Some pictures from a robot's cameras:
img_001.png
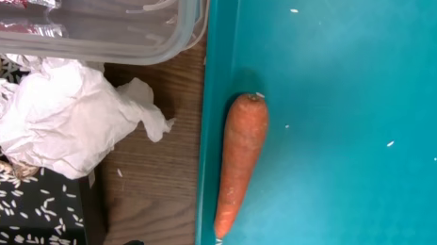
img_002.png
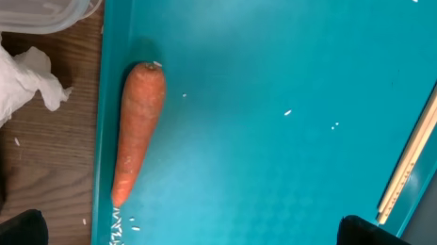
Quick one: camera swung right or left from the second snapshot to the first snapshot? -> left
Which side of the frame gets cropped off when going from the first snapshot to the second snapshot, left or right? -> left
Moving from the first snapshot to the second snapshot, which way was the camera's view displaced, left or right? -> right
